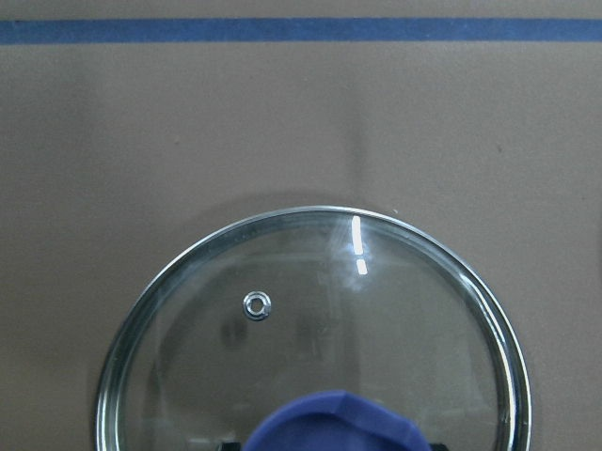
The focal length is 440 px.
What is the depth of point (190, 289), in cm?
18.2
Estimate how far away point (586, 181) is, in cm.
18.8
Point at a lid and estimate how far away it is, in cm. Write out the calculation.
Pixel: (295, 303)
Endpoints: (121, 328), (511, 328)
Size in pixels = 511 - 121 = 390 px
Real size ≈ 16.4 cm
Distance from the camera = focal length × real size / size in pixels = 440 × 16.4 / 390 = 18.5 cm
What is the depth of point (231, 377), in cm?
18.2
